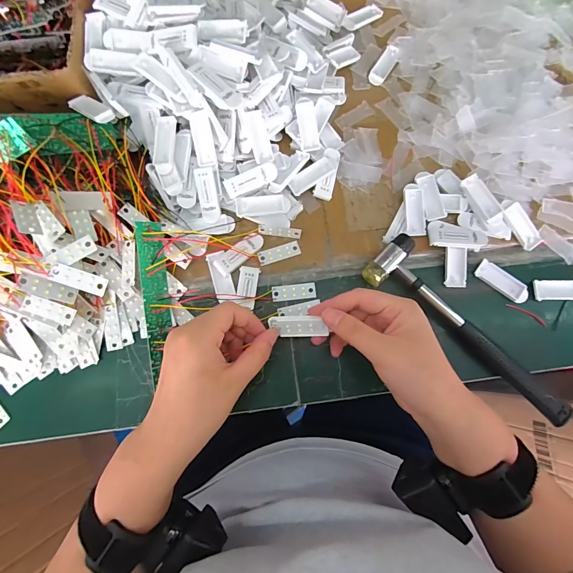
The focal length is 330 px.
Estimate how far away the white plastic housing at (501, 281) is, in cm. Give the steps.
Opposite edges: (478, 266), (527, 299)
True span ~ 6.4 cm
Span in the image = sqrt((527 - 478)**2 + (299 - 266)**2) = 59 px
Depth = focal length * true span / span in the image = 330 * 6.4 / 59 = 35.8 cm
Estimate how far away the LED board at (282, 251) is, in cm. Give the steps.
Opposite edges: (258, 260), (299, 247)
True span ~ 4.7 cm
Span in the image = sqrt((299 - 258)**2 + (260 - 247)**2) = 43 px
Depth = focal length * true span / span in the image = 330 * 4.7 / 43 = 36.1 cm
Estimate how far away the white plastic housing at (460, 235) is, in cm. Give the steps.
Opposite edges: (427, 232), (487, 241)
True span ~ 6.6 cm
Span in the image = sqrt((487 - 427)**2 + (241 - 232)**2) = 61 px
Depth = focal length * true span / span in the image = 330 * 6.6 / 61 = 35.7 cm
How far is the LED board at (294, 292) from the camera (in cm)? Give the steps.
Opposite edges: (272, 295), (316, 290)
True span ~ 4.7 cm
Span in the image = sqrt((316 - 272)**2 + (295 - 290)**2) = 44 px
Depth = focal length * true span / span in the image = 330 * 4.7 / 44 = 35.2 cm
